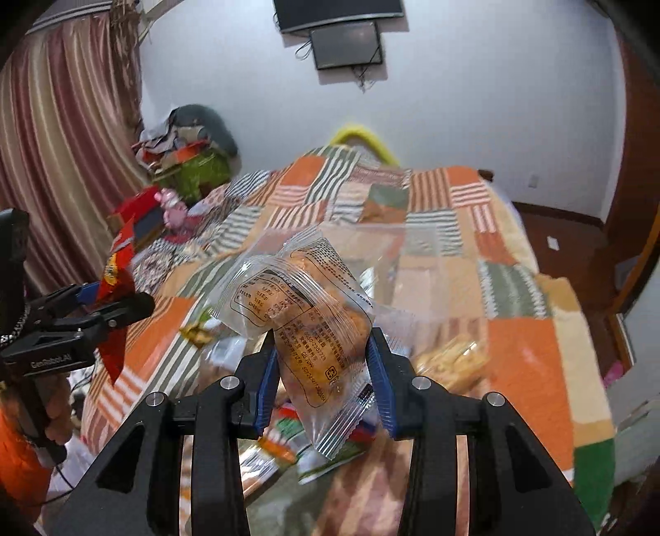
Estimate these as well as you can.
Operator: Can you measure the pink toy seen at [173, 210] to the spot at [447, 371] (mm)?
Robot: 1209
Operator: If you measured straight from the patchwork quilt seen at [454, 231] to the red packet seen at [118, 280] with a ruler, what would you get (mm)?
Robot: 560
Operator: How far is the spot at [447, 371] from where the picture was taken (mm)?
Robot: 192
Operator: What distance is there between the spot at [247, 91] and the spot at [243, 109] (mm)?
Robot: 140
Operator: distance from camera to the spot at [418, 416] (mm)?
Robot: 63
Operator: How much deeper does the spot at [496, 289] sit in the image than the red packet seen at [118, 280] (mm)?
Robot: 145
